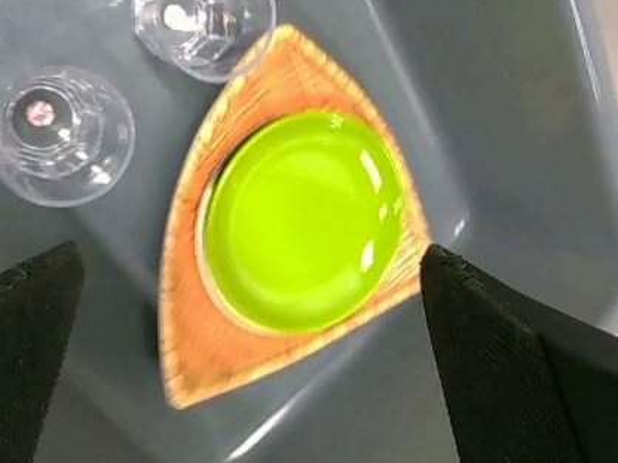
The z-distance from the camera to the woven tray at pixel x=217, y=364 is 358 mm.
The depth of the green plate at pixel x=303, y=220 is 394 mm.
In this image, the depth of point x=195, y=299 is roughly 346 mm.
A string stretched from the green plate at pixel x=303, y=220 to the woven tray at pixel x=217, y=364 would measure 108 mm.
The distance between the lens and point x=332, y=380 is 470 mm.
